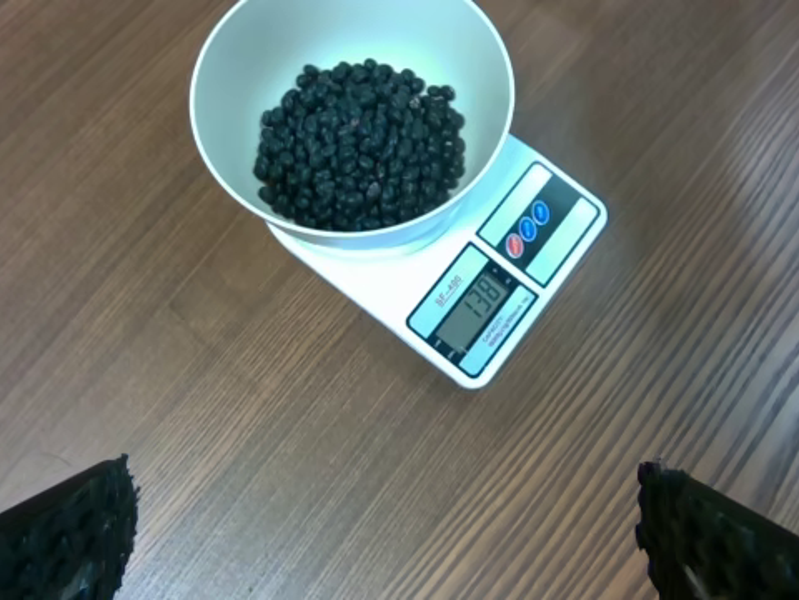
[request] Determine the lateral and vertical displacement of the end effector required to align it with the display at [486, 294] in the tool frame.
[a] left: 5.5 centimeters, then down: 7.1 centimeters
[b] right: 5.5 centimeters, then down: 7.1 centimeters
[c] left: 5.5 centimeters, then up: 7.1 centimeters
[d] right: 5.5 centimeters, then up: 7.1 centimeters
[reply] b
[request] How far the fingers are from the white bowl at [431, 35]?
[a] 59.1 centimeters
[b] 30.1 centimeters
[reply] b
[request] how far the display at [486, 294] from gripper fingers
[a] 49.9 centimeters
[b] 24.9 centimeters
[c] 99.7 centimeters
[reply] b
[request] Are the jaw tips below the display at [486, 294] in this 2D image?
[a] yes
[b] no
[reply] a
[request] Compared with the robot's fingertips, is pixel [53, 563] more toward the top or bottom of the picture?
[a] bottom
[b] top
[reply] a
